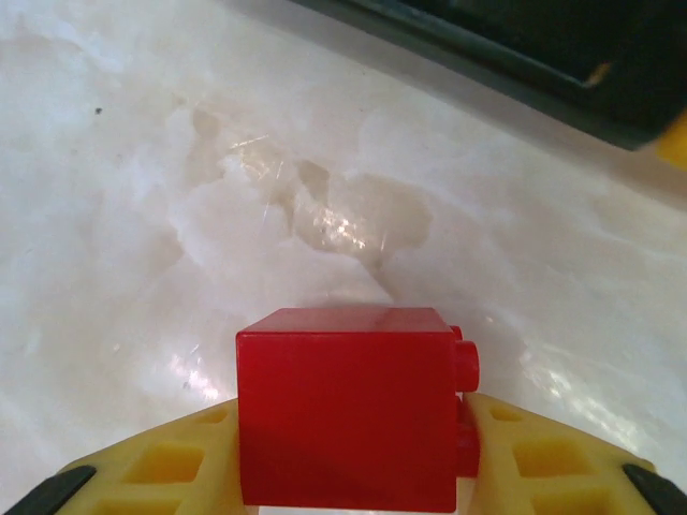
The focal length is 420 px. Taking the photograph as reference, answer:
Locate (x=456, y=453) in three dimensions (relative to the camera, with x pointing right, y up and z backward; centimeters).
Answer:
(1.9, -3.2, -7.1)

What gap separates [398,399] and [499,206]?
6.1cm

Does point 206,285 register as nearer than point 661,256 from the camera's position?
No

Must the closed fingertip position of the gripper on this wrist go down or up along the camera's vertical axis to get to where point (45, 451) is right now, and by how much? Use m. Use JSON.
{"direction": "down", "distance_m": 0.025}

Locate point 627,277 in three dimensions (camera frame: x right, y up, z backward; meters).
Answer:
(0.070, -0.004, -0.104)

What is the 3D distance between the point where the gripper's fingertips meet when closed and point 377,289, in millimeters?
36

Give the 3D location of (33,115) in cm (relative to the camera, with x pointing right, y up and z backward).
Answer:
(-9.9, 4.7, -13.3)

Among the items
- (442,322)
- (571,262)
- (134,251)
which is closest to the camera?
(442,322)

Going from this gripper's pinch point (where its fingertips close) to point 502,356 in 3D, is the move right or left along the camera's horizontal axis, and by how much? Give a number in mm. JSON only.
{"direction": "right", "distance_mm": 41}

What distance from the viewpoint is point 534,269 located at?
0.107 metres

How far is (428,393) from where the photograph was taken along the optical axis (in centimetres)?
7.1

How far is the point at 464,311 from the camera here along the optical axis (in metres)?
0.111

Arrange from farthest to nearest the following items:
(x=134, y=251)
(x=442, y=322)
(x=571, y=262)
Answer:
(x=134, y=251)
(x=571, y=262)
(x=442, y=322)

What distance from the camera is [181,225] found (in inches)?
4.91

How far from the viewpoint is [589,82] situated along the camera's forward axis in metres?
0.073

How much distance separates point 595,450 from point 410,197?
7.0 cm

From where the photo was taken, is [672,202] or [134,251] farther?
[134,251]

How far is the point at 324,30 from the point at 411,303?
0.079m

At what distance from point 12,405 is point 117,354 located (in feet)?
0.141

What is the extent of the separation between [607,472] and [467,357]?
0.025m

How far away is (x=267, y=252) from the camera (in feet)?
0.394

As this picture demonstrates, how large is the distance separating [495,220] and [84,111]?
0.127 meters

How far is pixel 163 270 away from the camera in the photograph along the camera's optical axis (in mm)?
126

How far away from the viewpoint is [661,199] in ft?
0.335

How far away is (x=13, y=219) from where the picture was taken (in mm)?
135

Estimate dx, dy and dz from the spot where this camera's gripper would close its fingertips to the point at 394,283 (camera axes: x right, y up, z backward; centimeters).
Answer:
(1.3, 2.9, -2.1)
